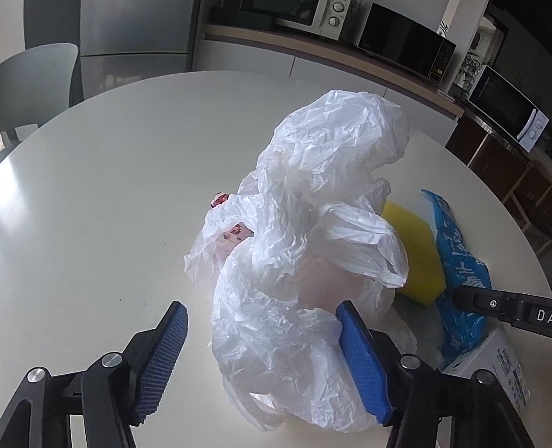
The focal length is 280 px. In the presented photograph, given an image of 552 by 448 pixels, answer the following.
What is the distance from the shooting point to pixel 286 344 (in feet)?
0.272

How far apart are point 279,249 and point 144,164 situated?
0.194m

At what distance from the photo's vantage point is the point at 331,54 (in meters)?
0.913

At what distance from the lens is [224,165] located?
253 mm

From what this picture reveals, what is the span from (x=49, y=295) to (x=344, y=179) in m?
0.180

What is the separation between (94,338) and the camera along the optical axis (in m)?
0.121

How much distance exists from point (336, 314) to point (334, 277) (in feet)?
0.052

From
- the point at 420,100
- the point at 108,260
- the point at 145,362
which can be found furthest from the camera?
the point at 420,100

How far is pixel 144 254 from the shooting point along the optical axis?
16.8 centimetres

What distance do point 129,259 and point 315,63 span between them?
1.048m

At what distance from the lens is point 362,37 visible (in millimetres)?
959

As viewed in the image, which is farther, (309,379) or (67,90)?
(67,90)

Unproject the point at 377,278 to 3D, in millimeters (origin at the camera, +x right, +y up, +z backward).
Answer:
(42, -22, -108)

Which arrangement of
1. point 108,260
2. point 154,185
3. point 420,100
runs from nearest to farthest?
1. point 108,260
2. point 154,185
3. point 420,100

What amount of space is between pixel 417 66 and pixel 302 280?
4.331 feet

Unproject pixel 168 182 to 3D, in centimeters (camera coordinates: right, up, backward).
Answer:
(-9.0, 3.5, -22.1)

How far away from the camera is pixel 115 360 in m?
0.063

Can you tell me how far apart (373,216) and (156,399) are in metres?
0.102

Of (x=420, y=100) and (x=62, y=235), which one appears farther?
(x=420, y=100)

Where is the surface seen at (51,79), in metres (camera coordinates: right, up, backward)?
(-0.621, 0.425, -0.512)

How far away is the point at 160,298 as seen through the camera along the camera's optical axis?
0.151m

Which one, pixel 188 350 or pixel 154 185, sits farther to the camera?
pixel 154 185

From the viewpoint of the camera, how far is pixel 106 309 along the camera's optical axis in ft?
0.445
